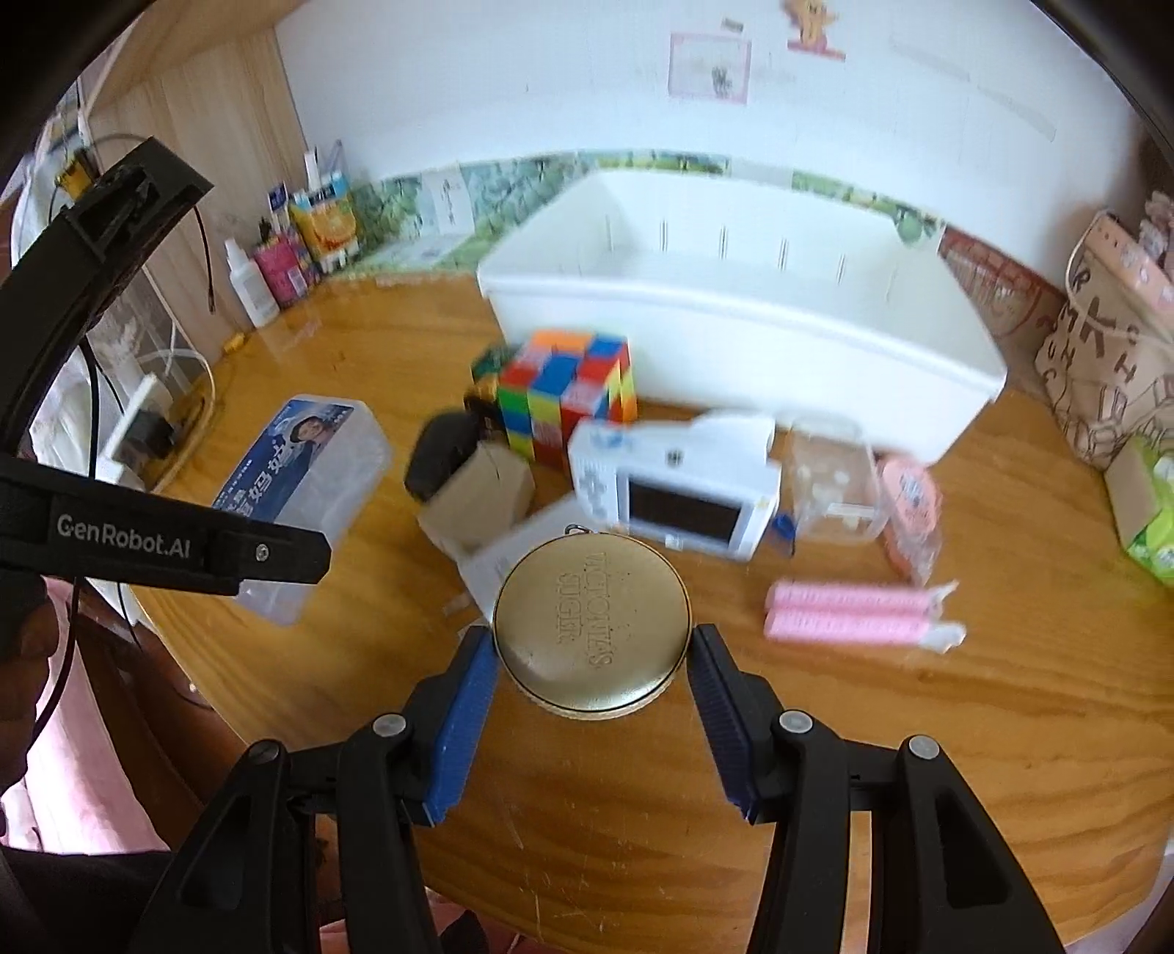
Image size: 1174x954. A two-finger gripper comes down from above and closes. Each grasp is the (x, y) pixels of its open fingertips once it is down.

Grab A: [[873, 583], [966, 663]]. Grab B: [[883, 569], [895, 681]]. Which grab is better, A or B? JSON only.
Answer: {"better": "B", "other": "slips"}

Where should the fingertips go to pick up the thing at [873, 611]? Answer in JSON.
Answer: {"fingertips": [[863, 578], [867, 669]]}

